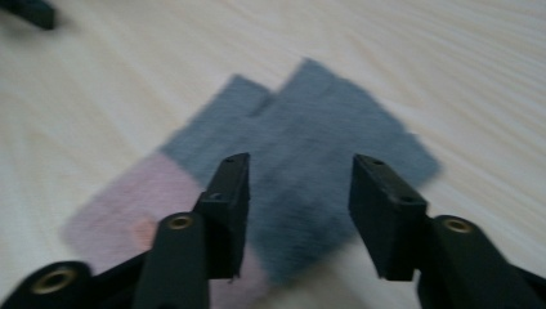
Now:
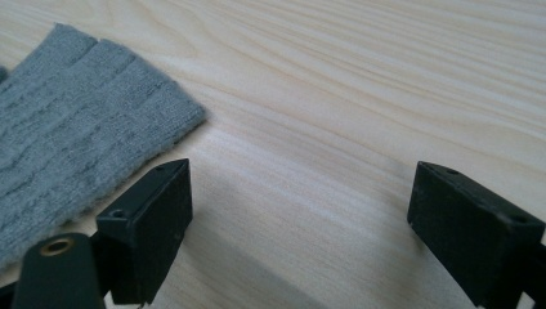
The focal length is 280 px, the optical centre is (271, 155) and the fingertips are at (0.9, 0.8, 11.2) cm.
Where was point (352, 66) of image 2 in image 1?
out of view
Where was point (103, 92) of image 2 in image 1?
[355, 130]
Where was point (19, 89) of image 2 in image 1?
[288, 115]
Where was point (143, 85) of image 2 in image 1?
[385, 131]
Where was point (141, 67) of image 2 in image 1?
[380, 112]
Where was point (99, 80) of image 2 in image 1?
[349, 118]
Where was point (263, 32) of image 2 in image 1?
[476, 92]
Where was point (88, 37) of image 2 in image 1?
[332, 75]
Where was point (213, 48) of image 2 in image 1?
[431, 100]
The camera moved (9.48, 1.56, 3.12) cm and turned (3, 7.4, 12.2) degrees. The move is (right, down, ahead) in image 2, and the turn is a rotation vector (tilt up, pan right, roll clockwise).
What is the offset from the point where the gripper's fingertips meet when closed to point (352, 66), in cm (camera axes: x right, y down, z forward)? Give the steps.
Same point in image 1: out of view, so can't triangulate
Estimated depth ~ 14.0 cm
Right of the camera = (x - centre x) * depth / focal length = (352 - 271) * 14.0 / 280 = 4.0 cm
Down from the camera = (y - centre y) * depth / focal length = (66 - 155) * 14.0 / 280 = -4.5 cm
From the fingertips = (right, down, depth) - fingertips = (4.0, -4.5, 14.0) - (0.9, 0.8, 11.2) = (3.1, -5.3, 2.8) cm
Between the fingers? no
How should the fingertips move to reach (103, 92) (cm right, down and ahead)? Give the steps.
Same point in image 1: (355, 130)
Lens distortion: small
With the camera's turn undone = (355, 130) rotated by (-3, -7.4, -12.2) degrees = (311, 132)
Parallax in x = 311 - 103 = 208 px
Pixels from centre = 311 - 271 = 40 px
Depth = (focal length * move right - pixels from centre * move ahead) / parallax = (280 * 9.48 - 40 * 3.12) / 208 = (2654.4 - 124.8) / 208 = 2529.6 / 208 = 12.2 cm
Right of the camera = (x - centre x) * depth / focal length = (103 - 271) * 12.2 / 280 = -7.3 cm
Down from the camera = (y - centre y) * depth / focal length = (92 - 155) * 12.2 / 280 = -2.7 cm
From the fingertips = (right, down, depth) - fingertips = (-7.3, -2.7, 12.2) - (0.9, 0.8, 11.2) = (-8.2, -3.5, 1.0) cm
Between the fingers? no
